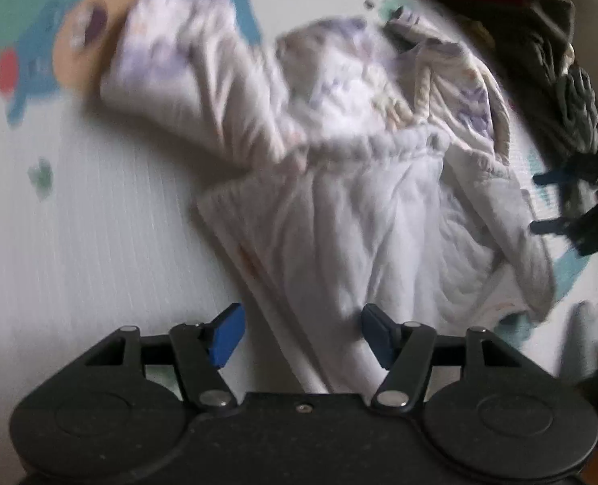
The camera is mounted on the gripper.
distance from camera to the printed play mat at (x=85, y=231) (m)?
Roughly 0.157 m.
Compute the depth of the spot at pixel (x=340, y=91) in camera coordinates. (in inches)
Roughly 8.1 in.
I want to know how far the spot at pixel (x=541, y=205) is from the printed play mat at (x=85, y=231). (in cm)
Roughly 59.3 cm.
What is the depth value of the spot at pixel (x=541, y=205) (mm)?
Roughly 386 mm.
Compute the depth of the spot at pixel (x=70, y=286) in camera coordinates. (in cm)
Roughly 14.7 cm.
